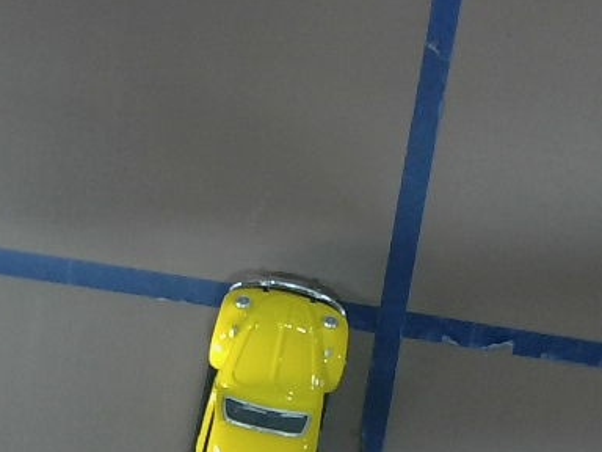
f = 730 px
Input: What depth would a depth sensor at the camera report for the spot at pixel [383, 0] in m? No need to be exact. Number only.
Output: 0.23
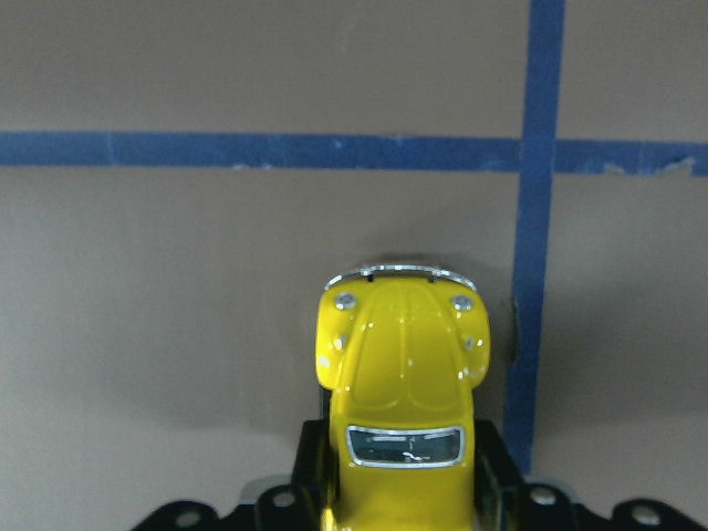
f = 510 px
Input: What depth would a depth sensor at the camera report for the spot at pixel [568, 364] in m? No need to be exact. Number only.
Output: 0.17
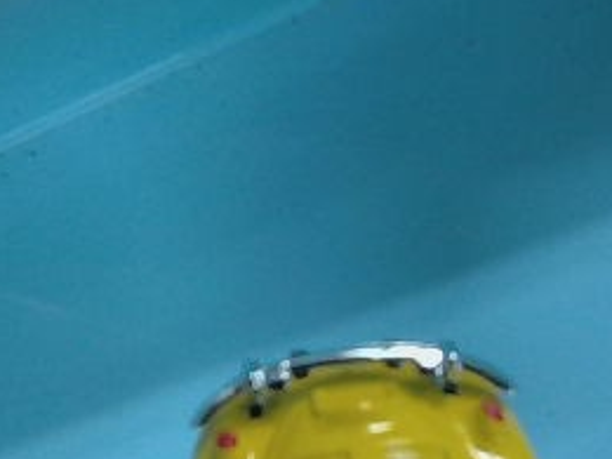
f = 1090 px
Input: What depth would a depth sensor at the camera report for the spot at pixel [504, 203] in m? No need to be exact. Number only.
Output: 0.22
